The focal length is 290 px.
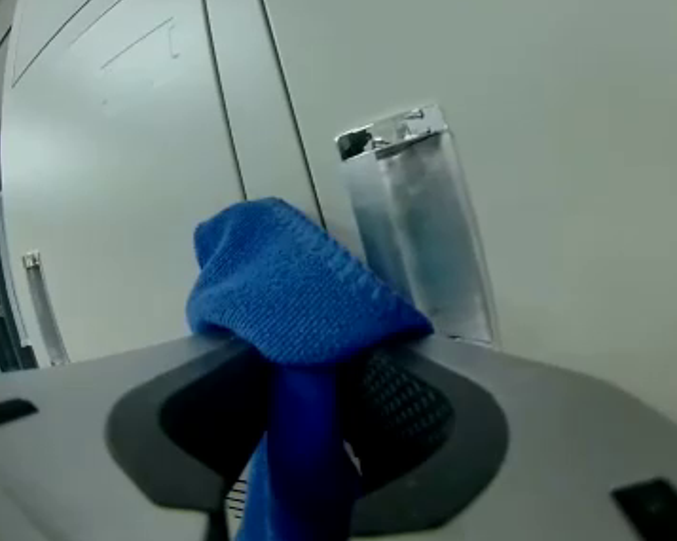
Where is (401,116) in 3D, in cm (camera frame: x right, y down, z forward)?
(2.5, -5.7, 9.8)

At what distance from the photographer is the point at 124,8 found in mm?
103

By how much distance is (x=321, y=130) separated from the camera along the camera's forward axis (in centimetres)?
10.5

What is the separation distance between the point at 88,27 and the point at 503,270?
0.979 ft

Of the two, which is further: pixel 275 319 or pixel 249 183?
pixel 249 183

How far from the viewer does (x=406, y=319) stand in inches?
3.44

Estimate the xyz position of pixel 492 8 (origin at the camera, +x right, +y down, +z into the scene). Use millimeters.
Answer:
(67, -100, 78)

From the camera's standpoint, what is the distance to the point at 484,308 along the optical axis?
0.112 metres

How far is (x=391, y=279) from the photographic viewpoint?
0.116m

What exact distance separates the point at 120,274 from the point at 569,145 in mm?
236

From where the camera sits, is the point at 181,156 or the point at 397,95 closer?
the point at 397,95

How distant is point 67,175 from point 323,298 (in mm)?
204

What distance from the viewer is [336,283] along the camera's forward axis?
0.289 feet

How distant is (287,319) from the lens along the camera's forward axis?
8.6 centimetres

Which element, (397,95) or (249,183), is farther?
(249,183)

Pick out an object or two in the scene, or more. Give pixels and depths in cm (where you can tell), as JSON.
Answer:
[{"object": "cloth", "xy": [296, 317], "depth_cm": 8.6}, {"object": "clear handle", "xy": [410, 223]}]

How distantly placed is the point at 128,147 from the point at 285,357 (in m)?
0.144

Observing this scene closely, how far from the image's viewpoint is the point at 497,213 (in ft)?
0.333
